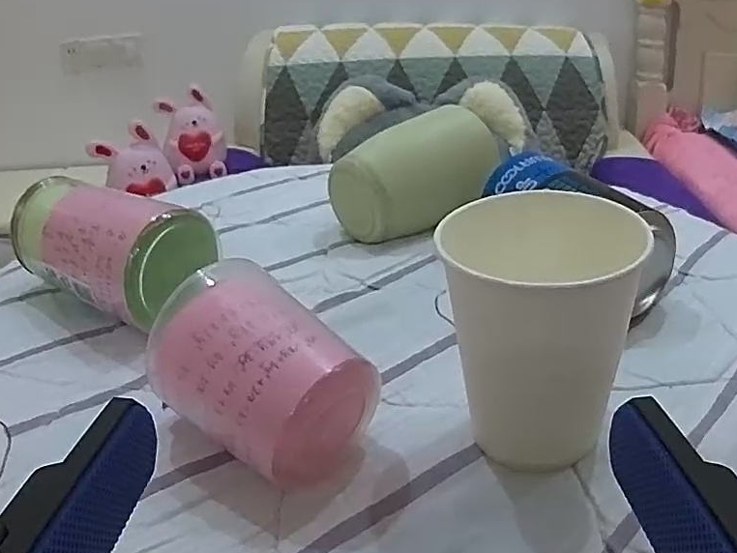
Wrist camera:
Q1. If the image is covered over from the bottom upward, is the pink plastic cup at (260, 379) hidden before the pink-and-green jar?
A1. yes

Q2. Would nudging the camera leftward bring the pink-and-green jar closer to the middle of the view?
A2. yes

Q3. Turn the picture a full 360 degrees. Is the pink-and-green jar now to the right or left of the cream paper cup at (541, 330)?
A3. left

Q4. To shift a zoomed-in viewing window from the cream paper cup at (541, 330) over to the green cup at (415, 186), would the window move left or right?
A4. left

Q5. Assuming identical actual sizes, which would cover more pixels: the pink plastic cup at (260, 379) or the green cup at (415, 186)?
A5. the pink plastic cup

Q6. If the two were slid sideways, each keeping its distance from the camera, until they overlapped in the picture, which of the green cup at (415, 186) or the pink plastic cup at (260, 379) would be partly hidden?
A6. the green cup

